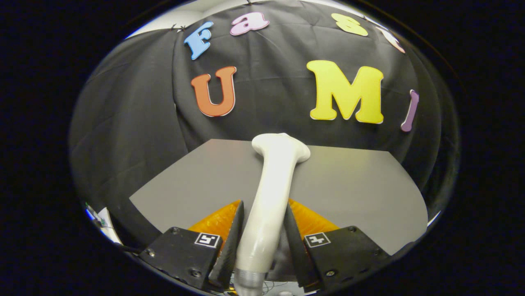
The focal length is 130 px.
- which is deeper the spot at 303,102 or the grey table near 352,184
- The farther one is the spot at 303,102.
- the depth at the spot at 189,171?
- Depth: 23.0 cm.
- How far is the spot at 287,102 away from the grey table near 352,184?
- I get 45.9 cm.
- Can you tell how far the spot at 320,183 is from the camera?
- It's about 18.6 cm away.
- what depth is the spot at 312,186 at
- It's roughly 18.2 cm from the lens.
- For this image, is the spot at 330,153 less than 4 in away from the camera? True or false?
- false
